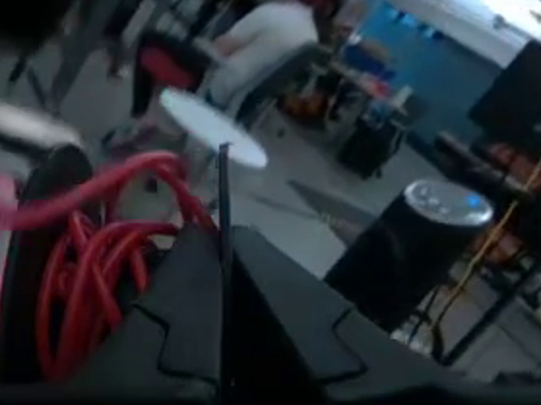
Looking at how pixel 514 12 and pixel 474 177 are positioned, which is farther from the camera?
pixel 514 12

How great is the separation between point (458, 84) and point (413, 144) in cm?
54.7

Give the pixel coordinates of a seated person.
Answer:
(264, 41)

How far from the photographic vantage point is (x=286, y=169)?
15.236ft

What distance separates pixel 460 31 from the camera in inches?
193.36

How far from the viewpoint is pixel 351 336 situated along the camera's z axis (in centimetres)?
7.1

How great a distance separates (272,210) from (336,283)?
2.77 m

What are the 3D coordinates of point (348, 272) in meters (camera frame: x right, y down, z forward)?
(0.114, 0.106, 1.025)

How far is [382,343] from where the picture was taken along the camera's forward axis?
7.0cm

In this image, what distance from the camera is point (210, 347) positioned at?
67 millimetres

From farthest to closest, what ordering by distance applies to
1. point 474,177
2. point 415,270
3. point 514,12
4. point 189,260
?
1. point 514,12
2. point 474,177
3. point 415,270
4. point 189,260

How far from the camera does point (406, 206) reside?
98.1 centimetres

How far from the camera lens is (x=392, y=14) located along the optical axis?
4978 millimetres

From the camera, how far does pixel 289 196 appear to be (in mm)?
4242

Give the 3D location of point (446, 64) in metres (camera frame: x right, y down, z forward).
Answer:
(1.298, -1.043, 4.944)

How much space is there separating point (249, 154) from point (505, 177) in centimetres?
110.1

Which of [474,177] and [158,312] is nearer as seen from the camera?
[158,312]

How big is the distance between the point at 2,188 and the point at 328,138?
471.4 cm
